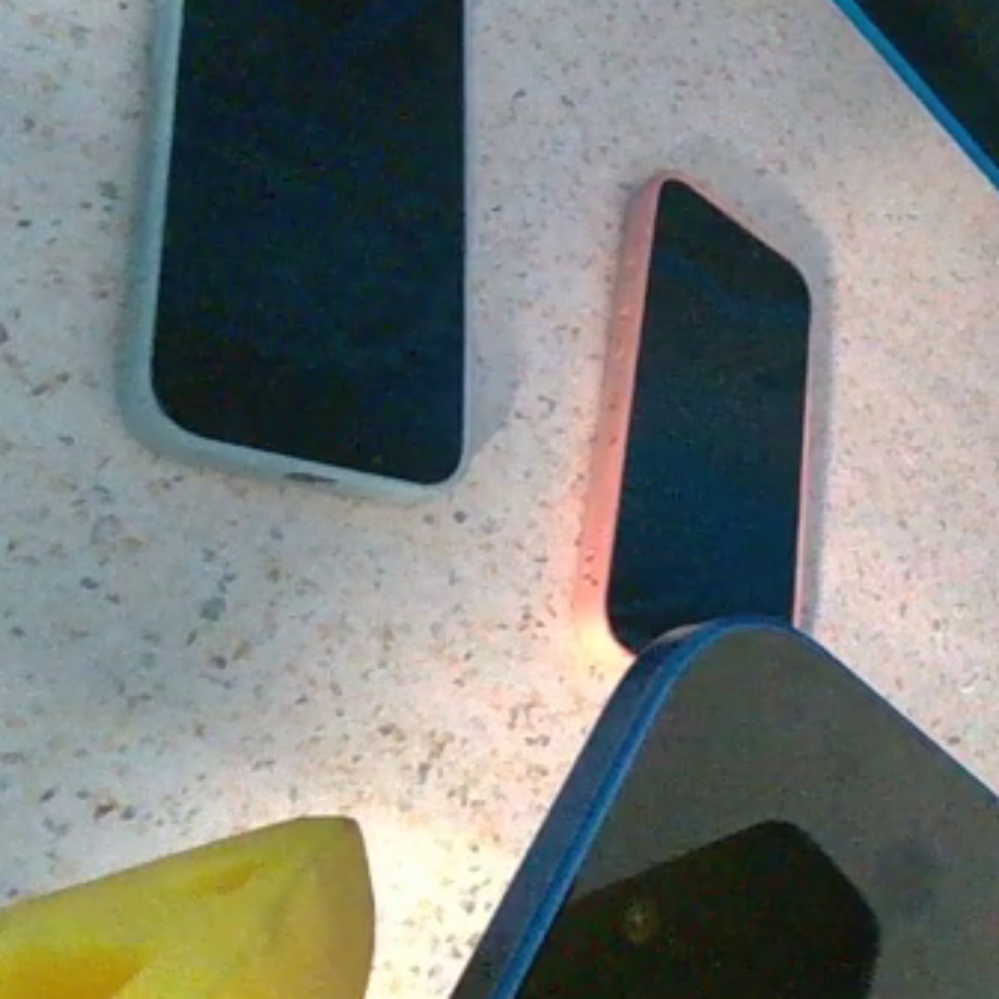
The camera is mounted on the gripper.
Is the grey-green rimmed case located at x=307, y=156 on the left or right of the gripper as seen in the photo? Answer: left
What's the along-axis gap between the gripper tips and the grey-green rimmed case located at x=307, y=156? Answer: 18.1 centimetres
